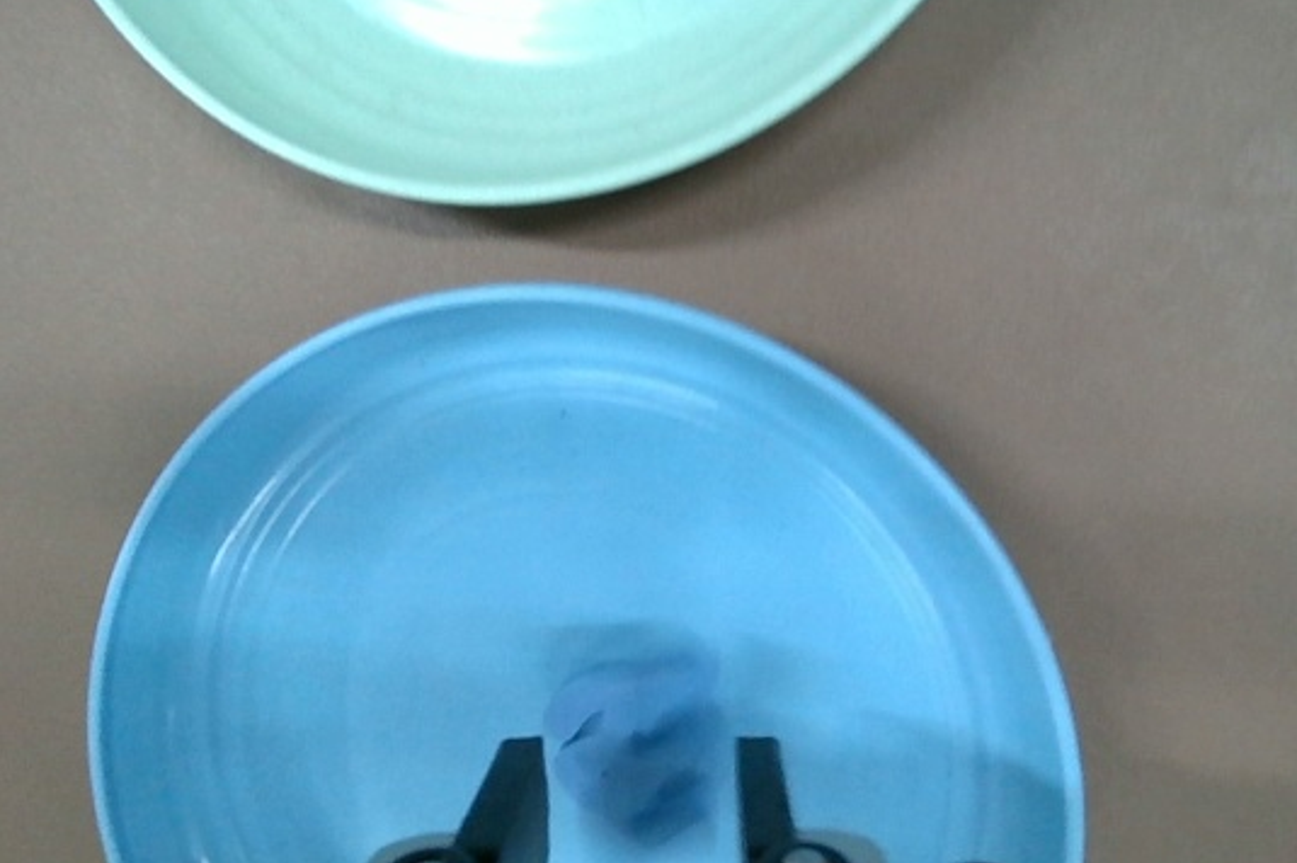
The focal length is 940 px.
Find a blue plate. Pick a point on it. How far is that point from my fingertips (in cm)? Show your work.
Where the fingertips would meet: at (639, 784), depth ~ 16.4 cm
Blue plate: at (483, 493), depth ~ 19.2 cm
Ahead = object depth - fingertip depth = 19.2 - 16.4 = 2.8 cm
Right of the fingertips ~ -3.4 cm
Down from the fingertips ~ -4.9 cm
Total distance = sqrt(ahead**2 + right**2 + down**2) = sqrt(2.8**2 + (-3.4)**2 + (-4.9)**2) = 6.6 cm
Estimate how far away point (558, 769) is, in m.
0.187
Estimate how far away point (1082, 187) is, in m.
0.178
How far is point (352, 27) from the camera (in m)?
0.183
